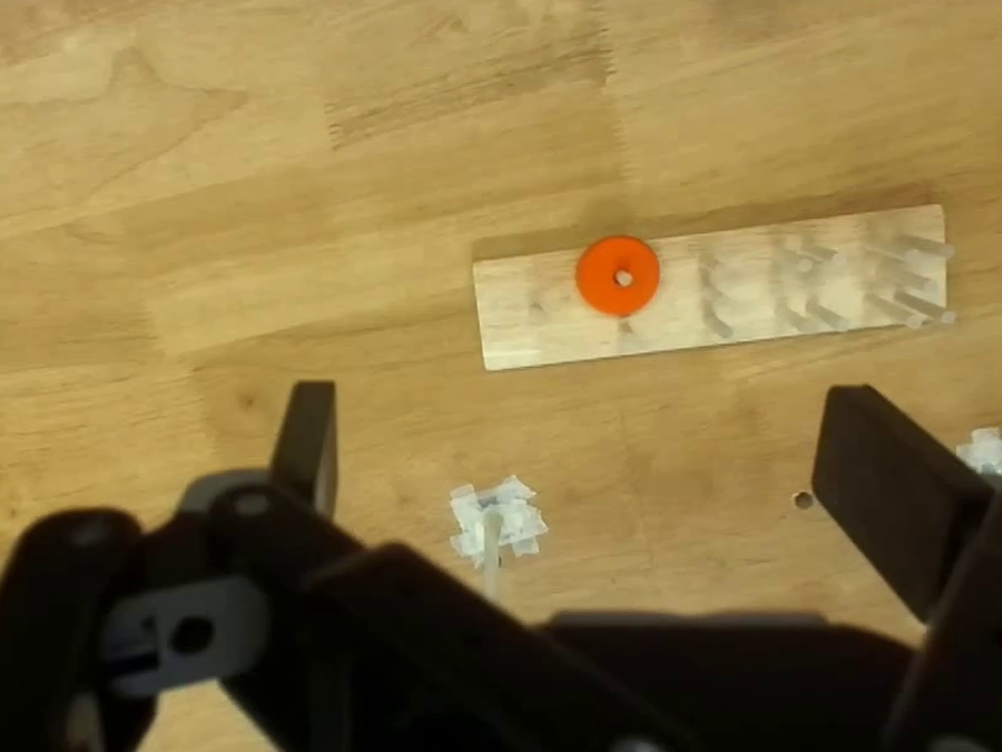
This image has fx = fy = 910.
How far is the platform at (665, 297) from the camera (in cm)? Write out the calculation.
Actual size ~ 21.4 cm
Opposite edges: (479, 319), (946, 264)
Size in pixels = sqrt((946 - 479)**2 + (319 - 264)**2) = 470 px
Depth = focal length * actual size / size in pixels = 910 * 21.4 / 470 = 41.4 cm
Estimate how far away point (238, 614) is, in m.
0.114
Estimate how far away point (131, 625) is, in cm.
10.5
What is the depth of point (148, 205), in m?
0.444
